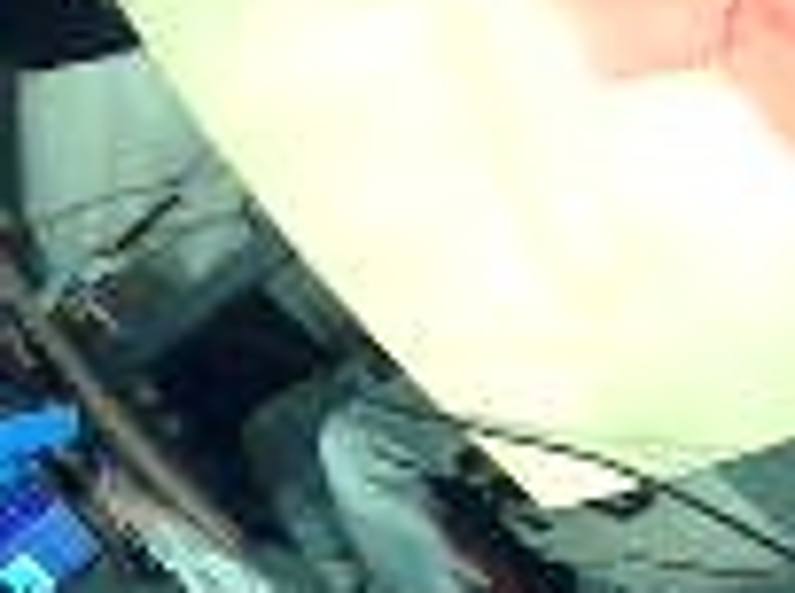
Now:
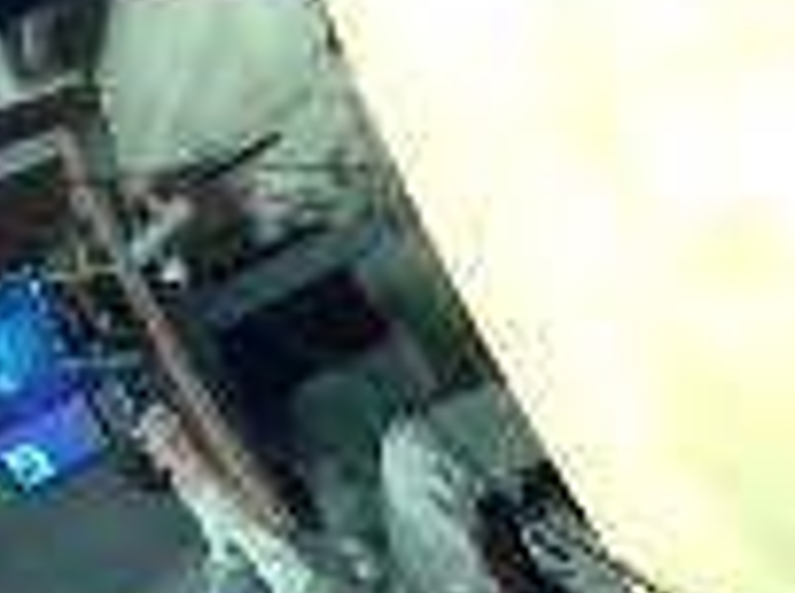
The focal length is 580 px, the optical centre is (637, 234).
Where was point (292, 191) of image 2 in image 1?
[206, 247]
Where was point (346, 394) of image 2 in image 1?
[291, 419]
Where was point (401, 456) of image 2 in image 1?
[338, 450]
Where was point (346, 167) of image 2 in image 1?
[256, 214]
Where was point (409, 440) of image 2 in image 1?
[339, 431]
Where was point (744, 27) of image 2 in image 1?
out of view
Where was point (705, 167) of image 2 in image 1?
out of view
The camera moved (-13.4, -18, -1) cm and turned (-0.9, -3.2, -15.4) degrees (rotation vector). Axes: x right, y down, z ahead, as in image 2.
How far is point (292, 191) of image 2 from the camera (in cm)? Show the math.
Match in image 1: (206, 247)
Lens distortion: too large to triangulate
Depth by eye ≈ 190.3 cm
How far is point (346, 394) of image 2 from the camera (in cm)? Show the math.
Match in image 1: (291, 419)
Lens distortion: too large to triangulate
Depth by eye ≈ 123.0 cm
